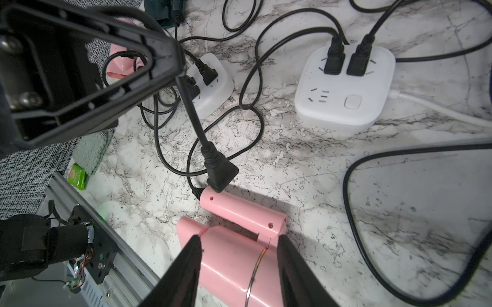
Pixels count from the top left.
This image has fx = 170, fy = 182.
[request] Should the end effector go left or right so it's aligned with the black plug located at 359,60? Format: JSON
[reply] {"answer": "right"}
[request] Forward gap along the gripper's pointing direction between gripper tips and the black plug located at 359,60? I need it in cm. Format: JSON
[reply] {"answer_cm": 15.3}
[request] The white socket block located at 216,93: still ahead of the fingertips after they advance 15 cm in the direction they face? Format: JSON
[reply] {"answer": true}
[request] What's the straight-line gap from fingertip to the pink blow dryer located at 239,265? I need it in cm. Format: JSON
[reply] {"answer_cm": 10.7}
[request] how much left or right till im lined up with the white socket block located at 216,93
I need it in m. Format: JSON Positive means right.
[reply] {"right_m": -0.043}
